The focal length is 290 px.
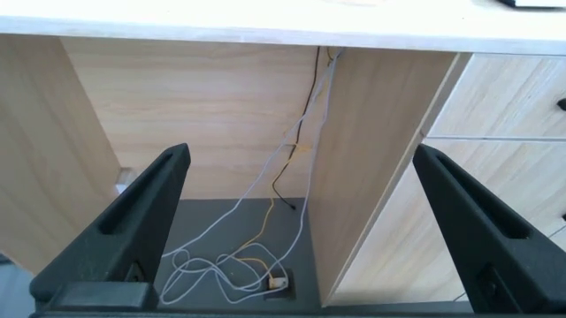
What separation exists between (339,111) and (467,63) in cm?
47.9

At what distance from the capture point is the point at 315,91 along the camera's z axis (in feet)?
2.973

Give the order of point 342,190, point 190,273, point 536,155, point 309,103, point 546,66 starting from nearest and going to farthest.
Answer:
point 546,66, point 536,155, point 342,190, point 309,103, point 190,273

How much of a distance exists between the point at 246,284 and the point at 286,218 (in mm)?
303

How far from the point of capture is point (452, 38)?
1.038ft

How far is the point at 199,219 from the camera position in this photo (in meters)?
1.216

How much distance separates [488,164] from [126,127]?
3.248 feet

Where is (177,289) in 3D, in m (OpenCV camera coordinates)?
(-0.382, 0.439, 1.046)

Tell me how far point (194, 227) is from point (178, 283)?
0.716 feet

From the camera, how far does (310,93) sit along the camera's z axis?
919 mm

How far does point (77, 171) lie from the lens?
825 millimetres

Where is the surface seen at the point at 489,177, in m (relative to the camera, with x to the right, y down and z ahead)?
(0.350, 0.020, 0.508)

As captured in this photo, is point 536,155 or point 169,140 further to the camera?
point 169,140

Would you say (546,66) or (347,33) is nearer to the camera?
(347,33)

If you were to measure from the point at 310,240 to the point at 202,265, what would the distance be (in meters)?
0.422

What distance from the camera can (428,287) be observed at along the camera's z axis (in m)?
0.890

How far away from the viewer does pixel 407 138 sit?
1.498 feet

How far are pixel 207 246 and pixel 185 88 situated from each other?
1.987 feet

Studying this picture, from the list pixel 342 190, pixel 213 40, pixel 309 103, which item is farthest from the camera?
pixel 309 103

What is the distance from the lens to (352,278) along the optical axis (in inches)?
31.51

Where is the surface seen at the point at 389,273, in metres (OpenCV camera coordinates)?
(0.278, 0.288, 0.789)

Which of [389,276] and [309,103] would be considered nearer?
[389,276]

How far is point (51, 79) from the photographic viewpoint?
726mm
